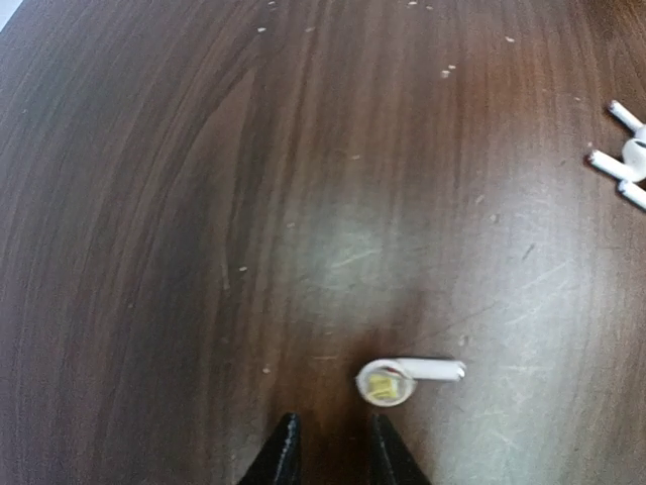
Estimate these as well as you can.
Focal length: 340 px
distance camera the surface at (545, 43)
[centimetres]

Roughly 12.1 cm from the viewpoint.

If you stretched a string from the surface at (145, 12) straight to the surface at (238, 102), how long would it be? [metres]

Around 0.125 m, point to point.

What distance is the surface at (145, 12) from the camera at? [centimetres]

Its depth is about 16.0 cm.

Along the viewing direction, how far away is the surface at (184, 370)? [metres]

The depth is 0.112 m.

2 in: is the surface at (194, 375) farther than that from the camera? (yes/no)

yes

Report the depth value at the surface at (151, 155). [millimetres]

I'd estimate 132 mm.

